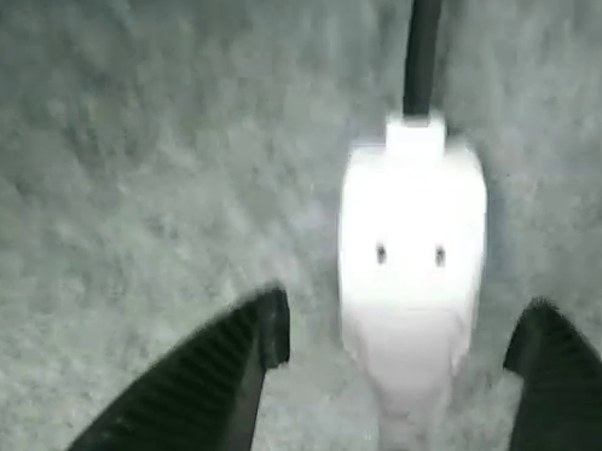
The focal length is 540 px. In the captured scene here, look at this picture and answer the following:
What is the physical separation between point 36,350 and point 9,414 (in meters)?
0.039

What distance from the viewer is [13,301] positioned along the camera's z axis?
16.8cm

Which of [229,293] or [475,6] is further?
[229,293]

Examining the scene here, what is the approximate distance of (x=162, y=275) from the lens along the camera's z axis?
0.499 ft

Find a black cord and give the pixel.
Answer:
[426, 19]

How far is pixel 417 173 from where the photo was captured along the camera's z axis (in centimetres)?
9.9

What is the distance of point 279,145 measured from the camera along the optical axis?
0.409 ft

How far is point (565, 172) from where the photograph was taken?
114mm

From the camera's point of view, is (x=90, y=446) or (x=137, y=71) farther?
(x=137, y=71)

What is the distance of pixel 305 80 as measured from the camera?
11.5cm

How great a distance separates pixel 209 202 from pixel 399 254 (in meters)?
0.055

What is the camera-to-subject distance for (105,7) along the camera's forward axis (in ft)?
0.378

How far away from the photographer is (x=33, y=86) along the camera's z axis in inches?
5.03

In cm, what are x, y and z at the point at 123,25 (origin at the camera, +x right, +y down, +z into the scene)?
(-3.7, -4.2, 11.6)

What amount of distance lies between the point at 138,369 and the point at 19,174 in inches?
2.71

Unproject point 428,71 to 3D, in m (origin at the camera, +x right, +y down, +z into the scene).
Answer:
(0.023, -0.028, 0.096)

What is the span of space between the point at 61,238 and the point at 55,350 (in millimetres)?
45

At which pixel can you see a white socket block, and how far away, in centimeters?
(414, 243), 10.0 centimeters
